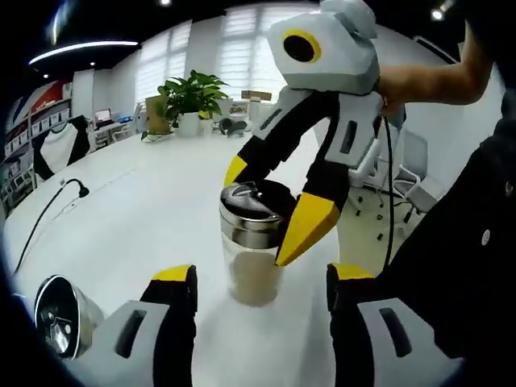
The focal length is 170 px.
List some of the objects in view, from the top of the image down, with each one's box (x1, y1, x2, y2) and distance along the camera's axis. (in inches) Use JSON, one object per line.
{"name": "green potted plant", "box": [158, 70, 229, 137], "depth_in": 26.7}
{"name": "cardboard box", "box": [241, 90, 272, 101], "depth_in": 61.5}
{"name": "office chair", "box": [111, 103, 143, 143], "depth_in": 73.4}

